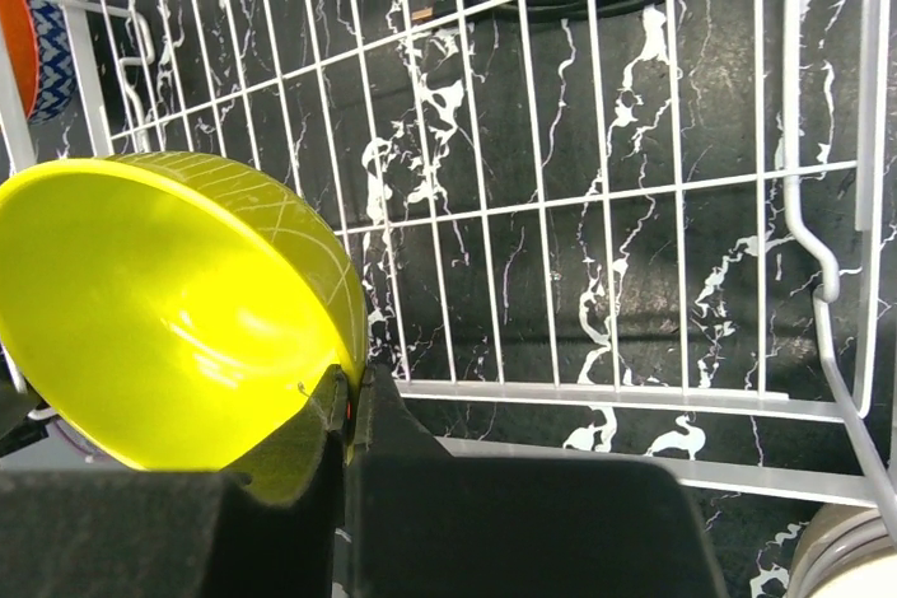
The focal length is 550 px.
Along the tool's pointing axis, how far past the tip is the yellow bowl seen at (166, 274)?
Still 0.047 meters.
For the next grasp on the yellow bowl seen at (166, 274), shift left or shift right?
The answer is left.
